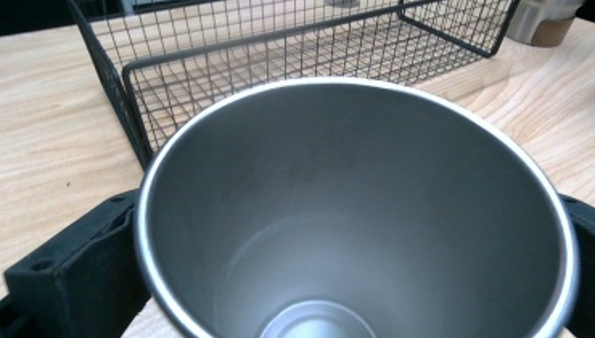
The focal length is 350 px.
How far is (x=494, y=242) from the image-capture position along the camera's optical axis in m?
0.084

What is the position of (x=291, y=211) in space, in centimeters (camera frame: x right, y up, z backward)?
(-0.2, -1.3, -11.0)

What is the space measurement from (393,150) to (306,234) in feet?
0.129

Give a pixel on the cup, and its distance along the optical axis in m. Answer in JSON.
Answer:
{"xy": [354, 226], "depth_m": 0.121}

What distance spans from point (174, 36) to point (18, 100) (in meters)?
0.169

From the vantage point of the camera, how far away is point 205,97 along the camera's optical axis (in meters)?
0.303

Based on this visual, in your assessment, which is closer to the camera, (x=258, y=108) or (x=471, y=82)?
(x=258, y=108)

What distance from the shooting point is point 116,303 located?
68mm

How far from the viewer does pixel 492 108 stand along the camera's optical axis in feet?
1.004

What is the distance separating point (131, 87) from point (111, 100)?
12.4cm

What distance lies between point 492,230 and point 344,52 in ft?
1.066

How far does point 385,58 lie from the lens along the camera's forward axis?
0.368m

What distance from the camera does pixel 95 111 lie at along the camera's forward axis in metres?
0.285

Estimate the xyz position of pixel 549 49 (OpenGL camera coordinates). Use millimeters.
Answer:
(293, 139, -403)

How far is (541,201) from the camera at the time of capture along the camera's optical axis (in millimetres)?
66

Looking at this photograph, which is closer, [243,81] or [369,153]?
[369,153]

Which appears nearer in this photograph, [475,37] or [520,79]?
[520,79]

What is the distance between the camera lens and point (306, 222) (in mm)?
114
